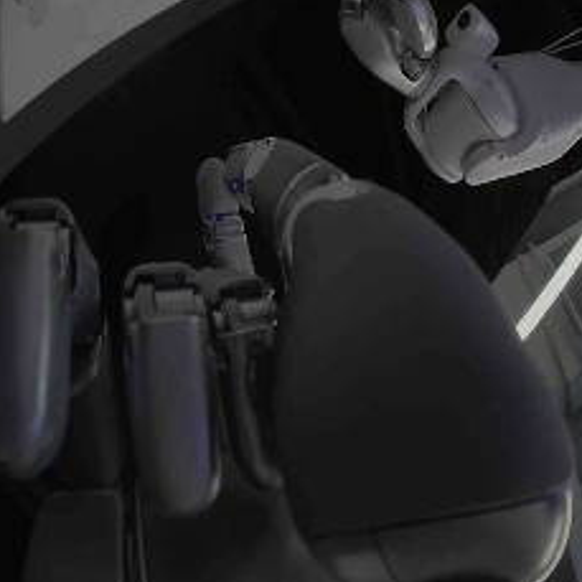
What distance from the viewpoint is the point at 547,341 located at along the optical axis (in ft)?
6.197

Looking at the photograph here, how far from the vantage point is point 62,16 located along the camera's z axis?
0.497 feet

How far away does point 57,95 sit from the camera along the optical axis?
0.252 metres

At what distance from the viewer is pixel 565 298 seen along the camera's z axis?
1845 mm

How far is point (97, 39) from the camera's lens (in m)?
0.213

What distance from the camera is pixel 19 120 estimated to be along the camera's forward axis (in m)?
0.219

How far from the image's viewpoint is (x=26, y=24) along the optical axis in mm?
128

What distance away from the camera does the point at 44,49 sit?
0.532 feet
